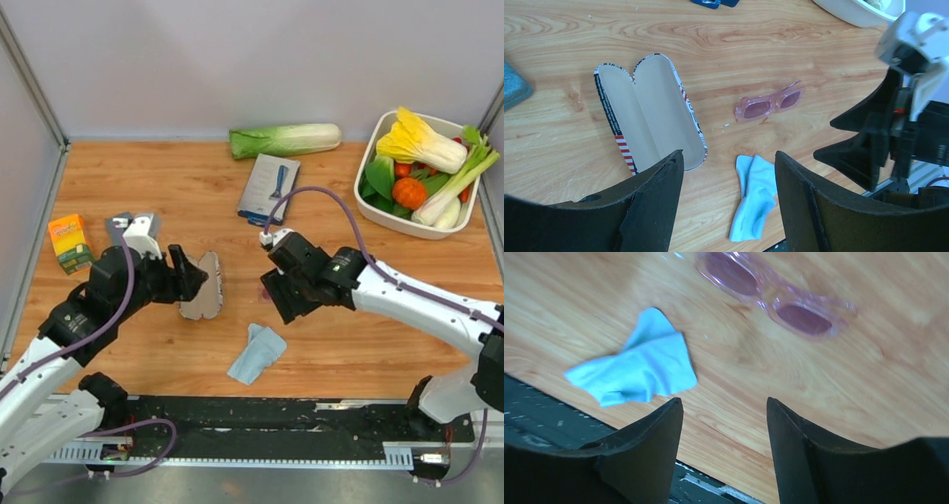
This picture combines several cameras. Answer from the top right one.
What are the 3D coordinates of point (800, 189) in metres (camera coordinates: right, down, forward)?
(0.029, 0.026, 0.095)

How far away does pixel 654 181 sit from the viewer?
92 millimetres

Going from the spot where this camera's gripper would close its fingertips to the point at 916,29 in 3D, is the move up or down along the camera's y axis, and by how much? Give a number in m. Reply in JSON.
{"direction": "up", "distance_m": 0.089}

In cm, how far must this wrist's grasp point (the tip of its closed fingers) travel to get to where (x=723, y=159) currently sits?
21.1

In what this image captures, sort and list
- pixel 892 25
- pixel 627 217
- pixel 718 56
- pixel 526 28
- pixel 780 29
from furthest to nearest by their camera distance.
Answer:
pixel 780 29
pixel 718 56
pixel 526 28
pixel 892 25
pixel 627 217

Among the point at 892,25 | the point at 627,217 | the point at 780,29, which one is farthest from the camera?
the point at 780,29

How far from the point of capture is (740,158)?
368 mm

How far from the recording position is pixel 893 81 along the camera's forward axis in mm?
232

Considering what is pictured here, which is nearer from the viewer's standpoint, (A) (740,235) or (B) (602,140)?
(B) (602,140)

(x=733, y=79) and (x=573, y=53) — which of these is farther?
(x=733, y=79)

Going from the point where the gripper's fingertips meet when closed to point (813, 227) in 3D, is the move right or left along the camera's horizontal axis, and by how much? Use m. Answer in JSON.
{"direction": "right", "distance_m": 0.031}

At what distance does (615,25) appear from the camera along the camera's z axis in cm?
31.4

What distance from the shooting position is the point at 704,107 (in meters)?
0.355

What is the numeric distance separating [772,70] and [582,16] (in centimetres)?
30.8

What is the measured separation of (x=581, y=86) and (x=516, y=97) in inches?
2.52

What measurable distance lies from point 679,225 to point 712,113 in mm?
171

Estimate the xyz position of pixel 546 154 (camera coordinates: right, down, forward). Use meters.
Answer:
(-0.212, 0.031, 0.258)

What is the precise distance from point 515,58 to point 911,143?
1.378 ft

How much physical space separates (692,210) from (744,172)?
0.332ft

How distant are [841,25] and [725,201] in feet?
1.630

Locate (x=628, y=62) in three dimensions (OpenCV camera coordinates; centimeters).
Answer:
(-14.2, -9.2, 31.5)

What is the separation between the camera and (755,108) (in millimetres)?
368

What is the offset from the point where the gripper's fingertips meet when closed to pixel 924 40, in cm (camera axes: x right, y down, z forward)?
(14.0, -8.0, 1.1)

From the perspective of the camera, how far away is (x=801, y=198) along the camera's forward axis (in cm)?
9.3

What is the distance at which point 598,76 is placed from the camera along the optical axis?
0.247 meters

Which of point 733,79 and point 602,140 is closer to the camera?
point 602,140

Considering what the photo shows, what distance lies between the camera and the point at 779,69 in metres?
0.436
